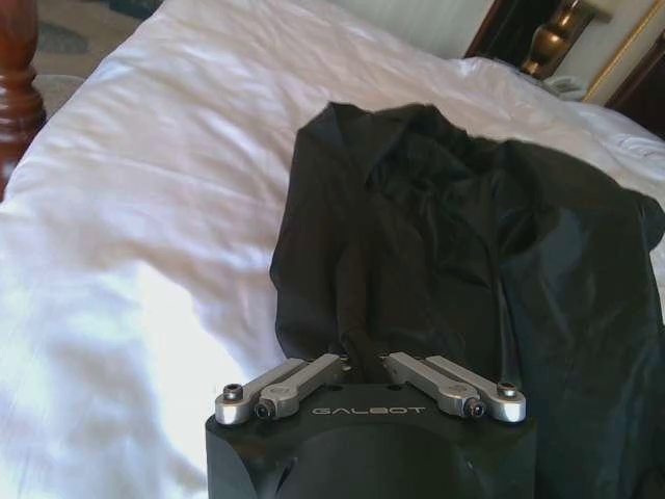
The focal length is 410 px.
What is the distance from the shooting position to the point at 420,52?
165.2 cm

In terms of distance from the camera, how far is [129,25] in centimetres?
237.3

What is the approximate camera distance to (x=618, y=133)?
5.606 ft

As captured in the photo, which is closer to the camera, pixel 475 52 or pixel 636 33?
pixel 636 33

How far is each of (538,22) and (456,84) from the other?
2712 millimetres

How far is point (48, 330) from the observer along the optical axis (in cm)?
24.9

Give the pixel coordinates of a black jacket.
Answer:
(447,229)

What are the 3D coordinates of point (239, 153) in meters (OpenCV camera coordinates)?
(-0.115, -0.122, 0.494)

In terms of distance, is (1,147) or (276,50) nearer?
(1,147)

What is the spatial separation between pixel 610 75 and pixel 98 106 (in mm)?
2699

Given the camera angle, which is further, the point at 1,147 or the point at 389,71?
the point at 389,71

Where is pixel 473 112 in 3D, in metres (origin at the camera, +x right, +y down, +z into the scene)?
(0.396, -0.405, 1.166)

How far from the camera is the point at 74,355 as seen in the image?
0.24m

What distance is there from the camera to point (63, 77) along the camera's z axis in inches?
67.18

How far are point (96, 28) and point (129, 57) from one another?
6.775 feet

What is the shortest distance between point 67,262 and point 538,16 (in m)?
4.10

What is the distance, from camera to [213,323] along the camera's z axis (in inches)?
11.94

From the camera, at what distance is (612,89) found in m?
2.25
